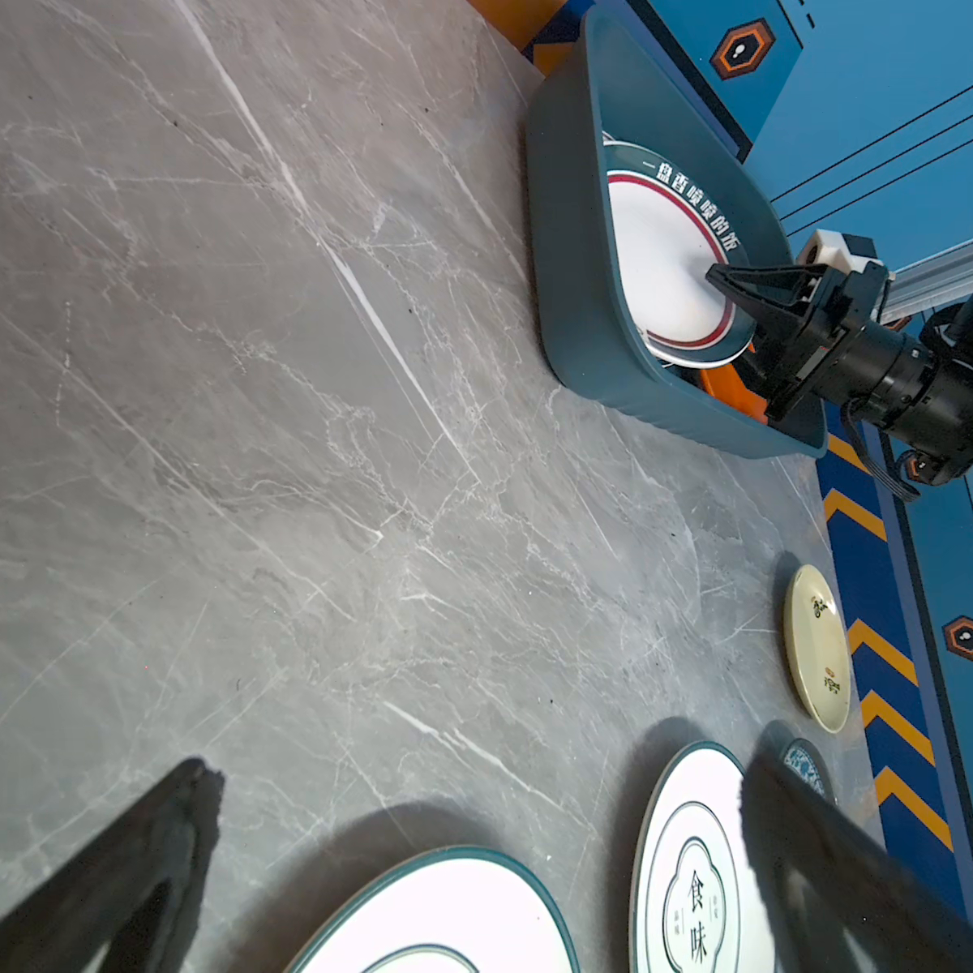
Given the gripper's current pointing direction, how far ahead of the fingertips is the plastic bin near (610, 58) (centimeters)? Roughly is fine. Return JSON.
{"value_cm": 40}
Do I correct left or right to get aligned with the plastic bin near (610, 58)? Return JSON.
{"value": "right"}
